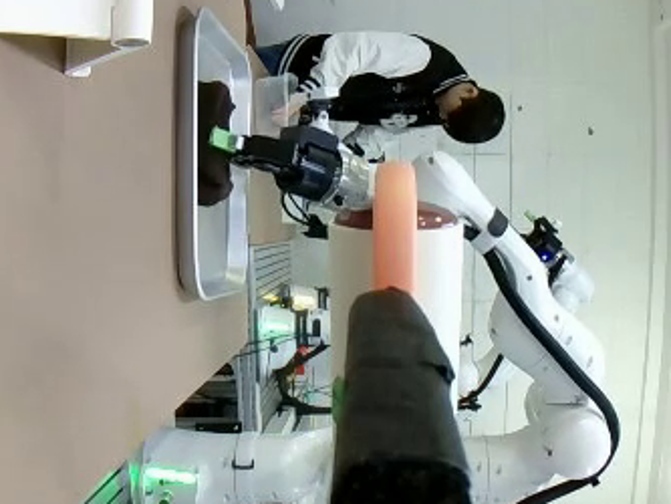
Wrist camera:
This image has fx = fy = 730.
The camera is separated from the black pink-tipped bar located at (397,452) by 9 cm.
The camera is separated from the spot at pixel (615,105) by 421 cm.
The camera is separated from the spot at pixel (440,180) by 93 cm.
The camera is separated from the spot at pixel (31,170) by 47 cm.
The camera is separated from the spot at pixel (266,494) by 108 cm.
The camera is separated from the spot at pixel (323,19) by 450 cm.
